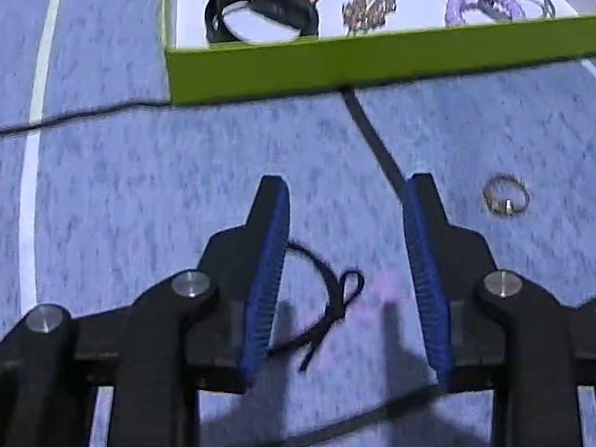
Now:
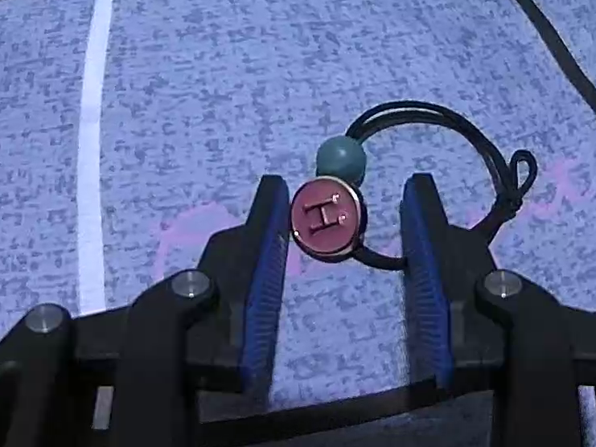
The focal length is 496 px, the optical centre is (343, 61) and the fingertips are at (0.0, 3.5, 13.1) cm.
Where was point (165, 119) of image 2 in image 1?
[81, 249]
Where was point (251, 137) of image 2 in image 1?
[144, 263]
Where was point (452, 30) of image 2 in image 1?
[303, 169]
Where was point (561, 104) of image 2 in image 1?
[392, 227]
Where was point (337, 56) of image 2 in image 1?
[208, 197]
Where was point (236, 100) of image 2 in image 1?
[132, 234]
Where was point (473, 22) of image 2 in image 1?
[322, 161]
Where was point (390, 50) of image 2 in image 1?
[249, 190]
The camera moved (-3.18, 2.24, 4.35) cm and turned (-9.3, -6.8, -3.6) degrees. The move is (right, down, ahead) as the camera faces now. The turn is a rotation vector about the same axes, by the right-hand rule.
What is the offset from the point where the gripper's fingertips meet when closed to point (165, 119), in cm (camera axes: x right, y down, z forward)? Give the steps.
Same point in image 1: (81, 249)
Lens distortion: too large to triangulate
Estimated depth ≈ 13.8 cm
Right of the camera ≈ -5.2 cm
Down from the camera ≈ 1.7 cm
From the fingertips = (right, down, depth) − fingertips = (-5.2, 1.7, 13.8) − (0.0, 3.5, 13.1) = (-5.2, -1.8, 0.7) cm
Between the fingers? no
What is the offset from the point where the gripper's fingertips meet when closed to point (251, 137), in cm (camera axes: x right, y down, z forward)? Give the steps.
Same point in image 1: (144, 263)
Lens distortion: too large to triangulate
Estimated depth ≈ 13.7 cm
Right of the camera = (x − centre x) × depth / focal length = (251 − 343) × 13.7 / 496 = -2.5 cm
Down from the camera = (y − centre y) × depth / focal length = (137 − 61) × 13.7 / 496 = 2.1 cm
From the fingertips = (right, down, depth) − fingertips = (-2.5, 2.1, 13.7) − (0.0, 3.5, 13.1) = (-2.5, -1.4, 0.6) cm
Between the fingers? maybe
